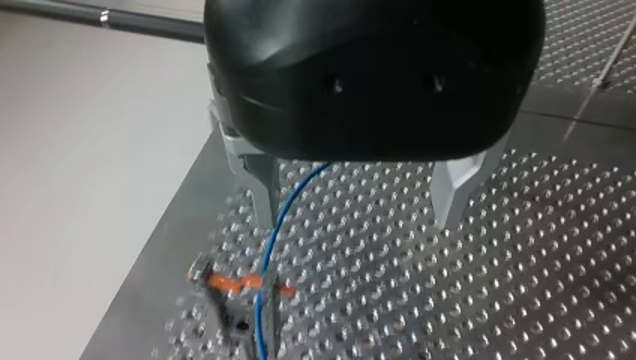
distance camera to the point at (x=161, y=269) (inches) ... 14.7
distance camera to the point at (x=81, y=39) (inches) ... 24.2
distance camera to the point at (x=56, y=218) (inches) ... 16.2
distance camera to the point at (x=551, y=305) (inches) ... 14.0
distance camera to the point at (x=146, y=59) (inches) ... 23.2
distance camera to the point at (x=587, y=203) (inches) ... 16.8
